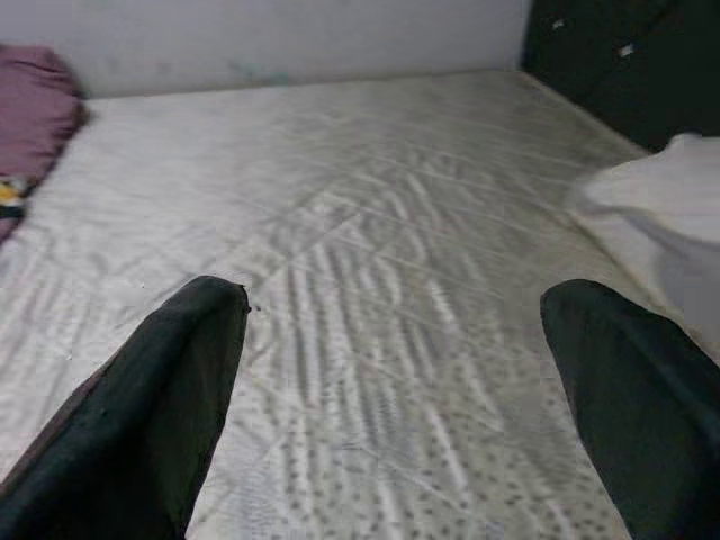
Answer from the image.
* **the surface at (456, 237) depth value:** 75.0 centimeters
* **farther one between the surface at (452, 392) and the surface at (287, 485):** The surface at (452, 392)
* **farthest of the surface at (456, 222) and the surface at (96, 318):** The surface at (456, 222)
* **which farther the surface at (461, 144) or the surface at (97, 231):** The surface at (461, 144)
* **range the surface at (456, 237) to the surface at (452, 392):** 29.8 centimeters
